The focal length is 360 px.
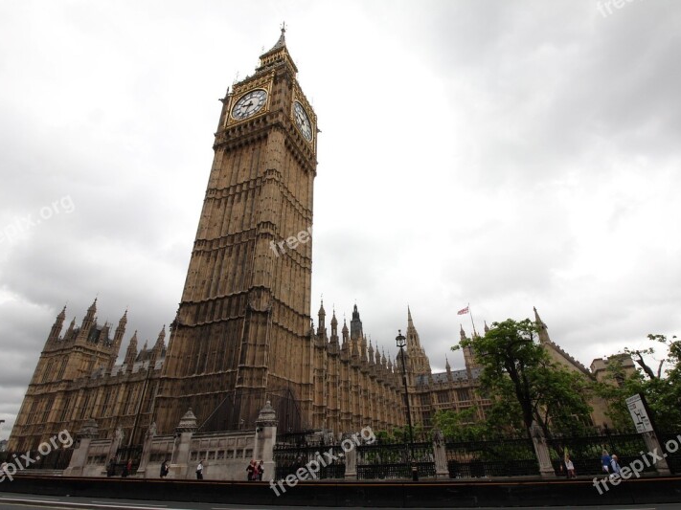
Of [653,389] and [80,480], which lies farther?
[653,389]

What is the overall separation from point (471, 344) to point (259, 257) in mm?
19580

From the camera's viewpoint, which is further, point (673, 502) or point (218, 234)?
point (218, 234)

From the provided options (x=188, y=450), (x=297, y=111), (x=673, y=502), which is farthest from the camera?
(x=297, y=111)

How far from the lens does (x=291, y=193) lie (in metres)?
41.5

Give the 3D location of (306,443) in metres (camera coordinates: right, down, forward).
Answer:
(-1.84, 10.03, 19.19)

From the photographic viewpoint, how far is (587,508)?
9612mm

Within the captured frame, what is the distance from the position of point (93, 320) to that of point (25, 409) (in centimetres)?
1811

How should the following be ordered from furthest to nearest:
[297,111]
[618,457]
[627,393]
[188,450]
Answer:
1. [297,111]
2. [627,393]
3. [188,450]
4. [618,457]

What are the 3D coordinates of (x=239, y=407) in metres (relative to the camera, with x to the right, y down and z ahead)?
(-7.36, 11.13, 26.50)

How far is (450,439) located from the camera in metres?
32.0

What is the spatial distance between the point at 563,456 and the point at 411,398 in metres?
62.7

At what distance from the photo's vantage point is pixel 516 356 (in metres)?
23.8

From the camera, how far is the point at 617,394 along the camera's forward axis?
24025 mm

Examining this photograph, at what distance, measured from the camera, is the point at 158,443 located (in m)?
20.6

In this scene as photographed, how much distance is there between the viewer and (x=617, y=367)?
25377 millimetres

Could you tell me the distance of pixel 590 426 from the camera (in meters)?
33.1

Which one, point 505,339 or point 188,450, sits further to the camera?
point 505,339

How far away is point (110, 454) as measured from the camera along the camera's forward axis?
21291mm

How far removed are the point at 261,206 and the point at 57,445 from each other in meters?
53.3

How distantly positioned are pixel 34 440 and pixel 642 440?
8295 cm

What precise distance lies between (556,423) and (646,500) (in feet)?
55.5

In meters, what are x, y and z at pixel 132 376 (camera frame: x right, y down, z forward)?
(-33.90, 19.83, 59.49)
